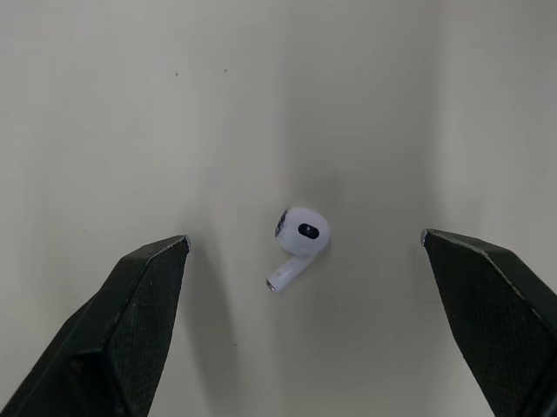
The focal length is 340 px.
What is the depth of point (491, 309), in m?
0.070
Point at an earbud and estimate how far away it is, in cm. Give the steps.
Position in the image: (302, 232)
Endpoints: (274, 290), (313, 212)
Span in pixels = sqrt((313 - 274)**2 + (290 - 212)**2) = 87 px
Physical span ~ 2.9 cm
Depth = focal length * physical span / span in pixels = 340 * 2.9 / 87 = 11.3 cm
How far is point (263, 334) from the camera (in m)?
0.121
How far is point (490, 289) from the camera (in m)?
0.071
